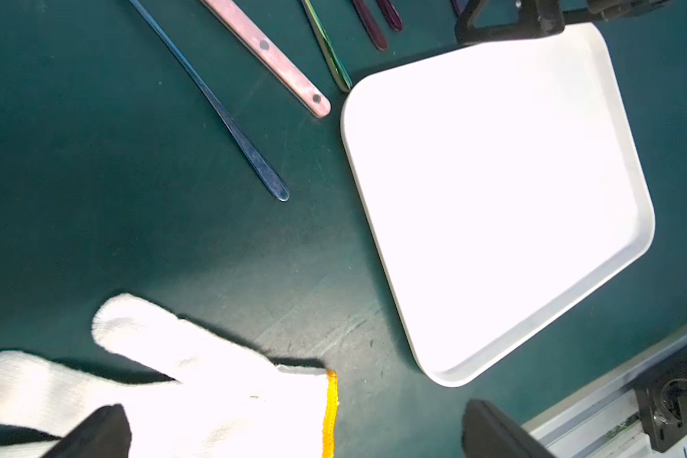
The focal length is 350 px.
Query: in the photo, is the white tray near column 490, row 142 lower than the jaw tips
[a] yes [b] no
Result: b
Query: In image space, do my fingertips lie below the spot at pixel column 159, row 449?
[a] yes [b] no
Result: b
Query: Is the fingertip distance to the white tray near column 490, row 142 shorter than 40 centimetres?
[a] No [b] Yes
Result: b
